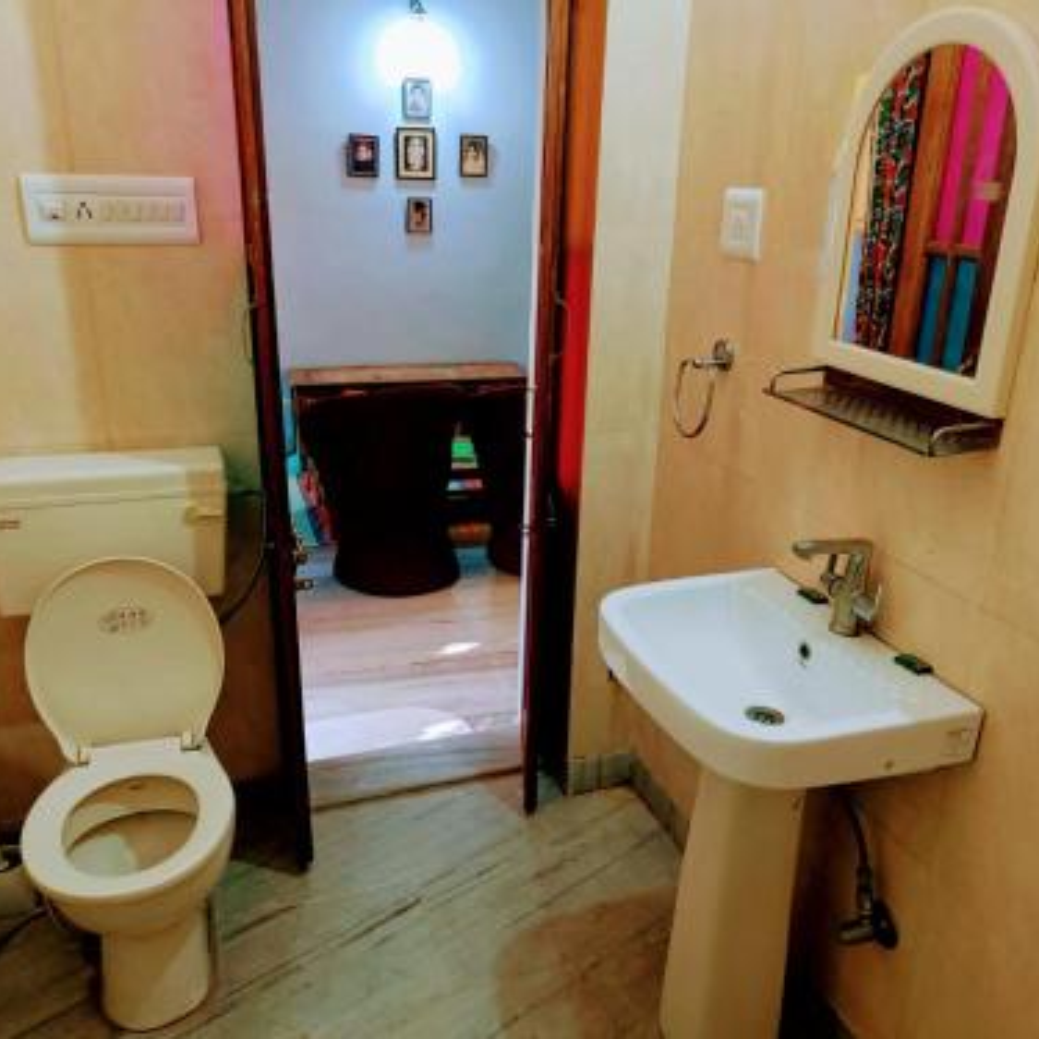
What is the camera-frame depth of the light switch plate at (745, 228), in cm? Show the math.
Edges: (744, 186), (739, 258)
True size parallel to the image plane ≈ 13.8 cm
Apparent size = √((744 − 739)² + (258 − 186)²) = 72 px
Focal length ≈ 930 px
Depth = focal length × true size / apparent size = 930 × 13.8 / 72 = 178.2 cm
